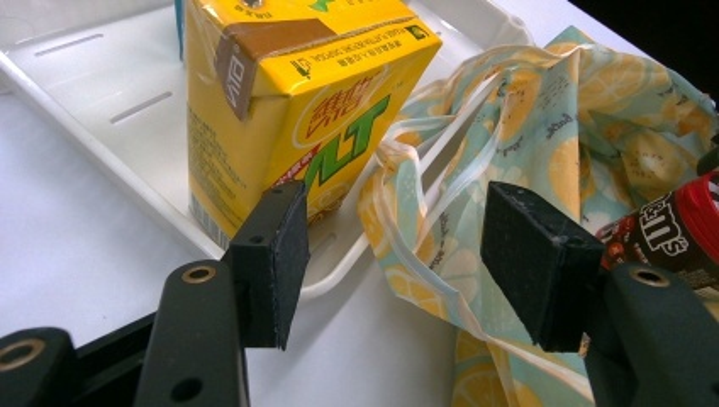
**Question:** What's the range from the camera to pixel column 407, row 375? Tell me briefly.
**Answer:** Estimated at 6.7 in.

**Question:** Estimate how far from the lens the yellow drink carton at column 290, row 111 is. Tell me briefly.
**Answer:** That's 3.4 in.

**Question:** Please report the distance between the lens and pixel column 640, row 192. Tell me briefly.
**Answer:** Its depth is about 11.3 in.

